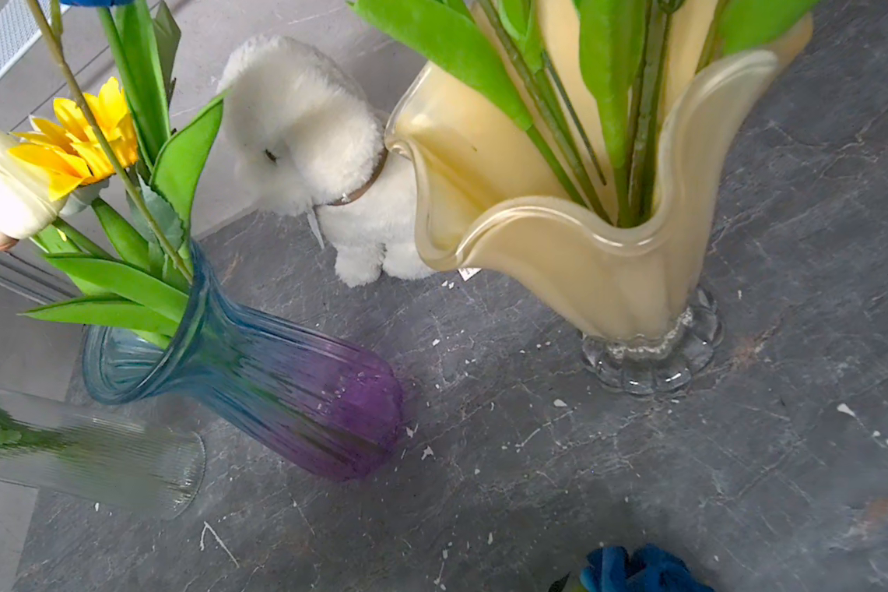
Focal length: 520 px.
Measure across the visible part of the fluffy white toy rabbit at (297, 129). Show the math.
Actual size: about 21.6 cm
Edge pixels: (241, 46), (396, 276)
Size in pixels = sqrt((396 - 241)^2 + (276 - 46)^2) = 277 px
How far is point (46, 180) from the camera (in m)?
0.227
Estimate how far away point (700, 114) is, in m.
0.161
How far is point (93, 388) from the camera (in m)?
0.294
